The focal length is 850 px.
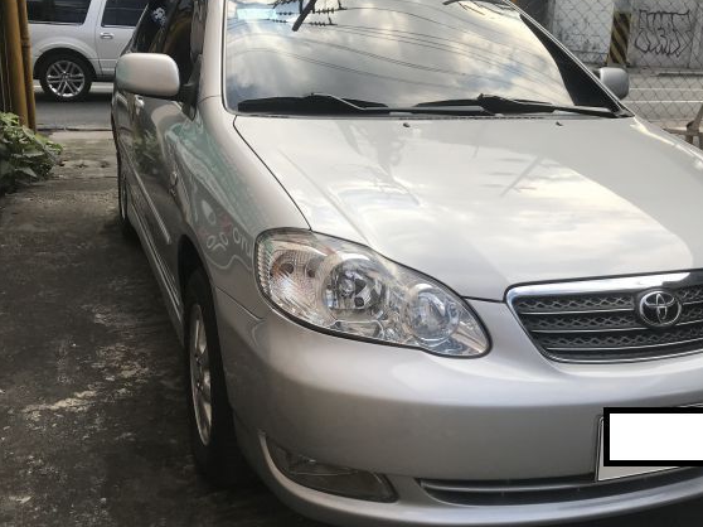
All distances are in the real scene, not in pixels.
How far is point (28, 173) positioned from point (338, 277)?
5.18 metres

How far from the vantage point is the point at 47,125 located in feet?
33.8

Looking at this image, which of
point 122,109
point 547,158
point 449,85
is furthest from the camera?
point 122,109

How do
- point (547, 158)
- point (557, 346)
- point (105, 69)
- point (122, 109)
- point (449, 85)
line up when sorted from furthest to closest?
point (105, 69) → point (122, 109) → point (449, 85) → point (547, 158) → point (557, 346)

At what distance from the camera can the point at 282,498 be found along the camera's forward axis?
2.05m

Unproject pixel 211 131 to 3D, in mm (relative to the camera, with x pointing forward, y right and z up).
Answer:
(2614, -427, 402)

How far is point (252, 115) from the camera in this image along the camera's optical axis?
2.67m

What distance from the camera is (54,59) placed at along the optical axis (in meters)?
12.5

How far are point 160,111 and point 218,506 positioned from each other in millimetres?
1532

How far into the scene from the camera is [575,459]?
186 cm

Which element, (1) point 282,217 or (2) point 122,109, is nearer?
(1) point 282,217

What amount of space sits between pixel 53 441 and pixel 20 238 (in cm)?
261

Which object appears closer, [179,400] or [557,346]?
[557,346]

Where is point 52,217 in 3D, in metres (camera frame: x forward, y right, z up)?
(5.73, -1.98, 0.30)

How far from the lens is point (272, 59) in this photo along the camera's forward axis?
2.92 meters

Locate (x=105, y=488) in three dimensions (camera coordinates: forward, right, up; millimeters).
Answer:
(2624, -746, -682)

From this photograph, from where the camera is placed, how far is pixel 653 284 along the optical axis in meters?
1.96

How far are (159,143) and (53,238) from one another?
2329mm

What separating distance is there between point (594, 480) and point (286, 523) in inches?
37.3

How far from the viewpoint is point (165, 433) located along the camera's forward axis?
9.69 ft

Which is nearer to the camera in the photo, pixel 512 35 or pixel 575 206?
pixel 575 206

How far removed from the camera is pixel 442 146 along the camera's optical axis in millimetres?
2557

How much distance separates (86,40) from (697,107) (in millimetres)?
8774
